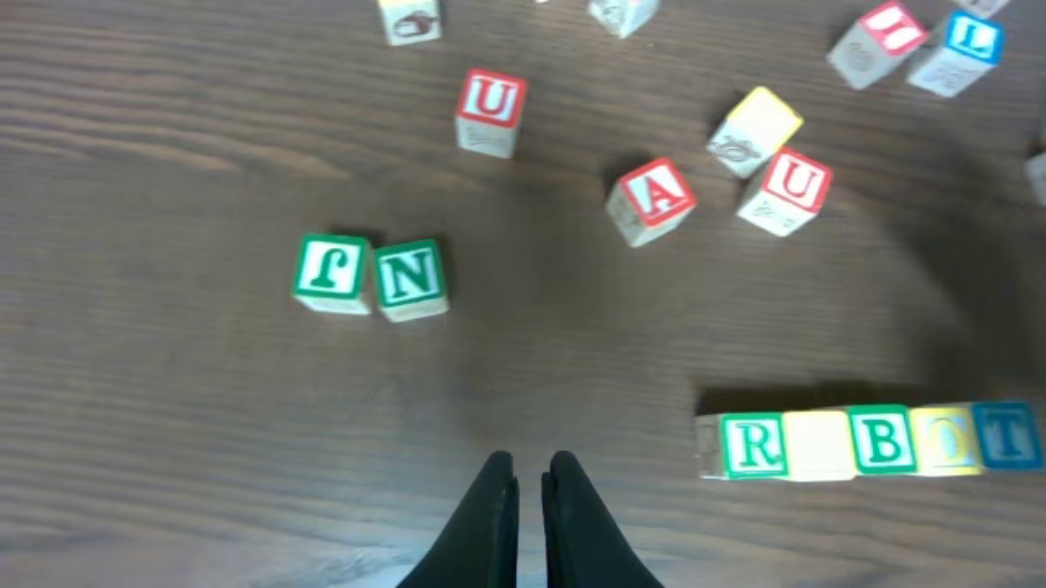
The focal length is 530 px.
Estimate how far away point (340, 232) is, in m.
0.275
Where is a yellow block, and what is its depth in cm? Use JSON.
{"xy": [819, 441], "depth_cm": 23.3}
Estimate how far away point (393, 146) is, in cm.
29.0
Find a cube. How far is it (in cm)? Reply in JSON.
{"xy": [651, 201], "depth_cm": 25.8}
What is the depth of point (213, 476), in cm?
24.1
